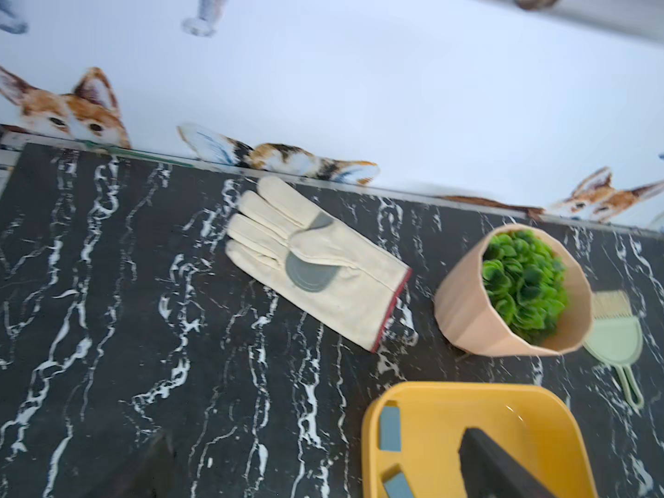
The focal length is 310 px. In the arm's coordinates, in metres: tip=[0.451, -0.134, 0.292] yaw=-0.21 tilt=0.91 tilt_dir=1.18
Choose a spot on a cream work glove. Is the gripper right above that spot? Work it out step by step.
Cream work glove: at (294, 247)
Spot straight below the gripper: (267, 426)
Error right in the picture ≈ 0.022 m
Error up in the picture ≈ 0.200 m
Picture right, in the arm's axes = (cos(yaw), sin(yaw)) = (cos(-0.21), sin(-0.21)) = (0.978, -0.208)
Picture up, in the arm's axes = (-sin(yaw), cos(yaw)) = (0.208, 0.978)
Move = error right × picture right + error up × picture up = 0.022 × (0.978, -0.208) + 0.200 × (0.208, 0.978) = (0.063, 0.191) m
Target = tip + move = (0.451, -0.134) + (0.063, 0.191) = (0.514, 0.057) m
Length of the move = √(0.063² + 0.191²) = 0.201 m
Lined up (within 0.02 m)? 0.201 ≥ 0.02, so no
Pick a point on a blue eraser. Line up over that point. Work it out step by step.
Blue eraser: at (396, 486)
Spot straight below the gripper: (267, 426)
Error right in the picture ≈ 0.141 m
Error up in the picture ≈ -0.056 m
Picture right, in the arm's axes = (cos(yaw), sin(yaw)) = (cos(-0.21), sin(-0.21)) = (0.978, -0.208)
Picture up, in the arm's axes = (-sin(yaw), cos(yaw)) = (0.208, 0.978)
Move = error right × picture right + error up × picture up = 0.141 × (0.978, -0.208) + (-0.056) × (0.208, 0.978) = (0.126, -0.084) m
Target = tip + move = (0.451, -0.134) + (0.126, -0.084) = (0.577, -0.218) m
Length of the move = √(0.126² + (-0.084)²) = 0.151 m
Already lined up (within 0.02 m)? 0.151 ≥ 0.02, so no
